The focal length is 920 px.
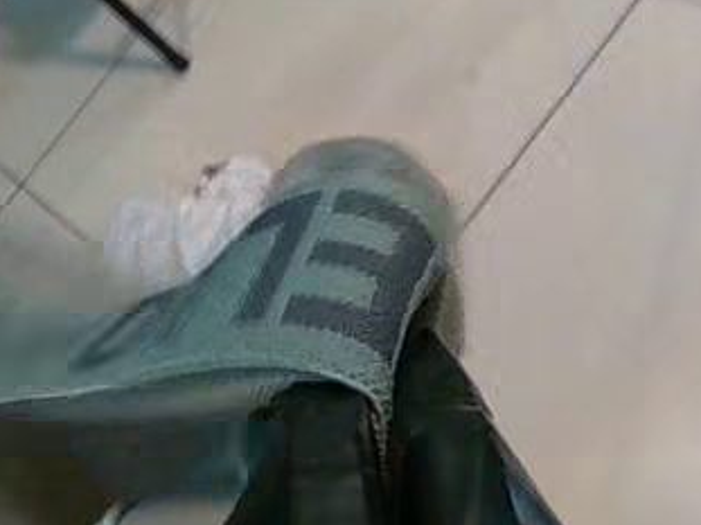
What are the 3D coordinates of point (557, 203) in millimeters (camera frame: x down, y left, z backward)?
(-54, -188, -854)

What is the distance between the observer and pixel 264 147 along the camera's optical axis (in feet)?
3.31

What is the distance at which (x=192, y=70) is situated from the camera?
1.10 m

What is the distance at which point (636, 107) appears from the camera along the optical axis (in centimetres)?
86.1

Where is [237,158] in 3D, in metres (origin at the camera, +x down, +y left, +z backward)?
(-0.113, 0.124, -0.993)

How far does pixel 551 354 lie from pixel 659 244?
13.2 centimetres

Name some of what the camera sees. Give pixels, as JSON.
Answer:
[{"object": "waistband", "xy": [318, 280]}]

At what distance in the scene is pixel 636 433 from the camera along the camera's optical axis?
748 millimetres

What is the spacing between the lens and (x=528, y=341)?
0.81 metres

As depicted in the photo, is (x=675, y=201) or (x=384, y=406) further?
(x=675, y=201)

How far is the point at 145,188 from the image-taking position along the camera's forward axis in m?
1.06

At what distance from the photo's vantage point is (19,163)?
117.4 cm

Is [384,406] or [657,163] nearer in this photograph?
[384,406]

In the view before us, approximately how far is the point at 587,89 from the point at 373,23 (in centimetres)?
26.0

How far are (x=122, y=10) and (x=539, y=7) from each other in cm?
46.4

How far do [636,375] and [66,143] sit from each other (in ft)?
2.47

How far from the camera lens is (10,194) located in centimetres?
115.6
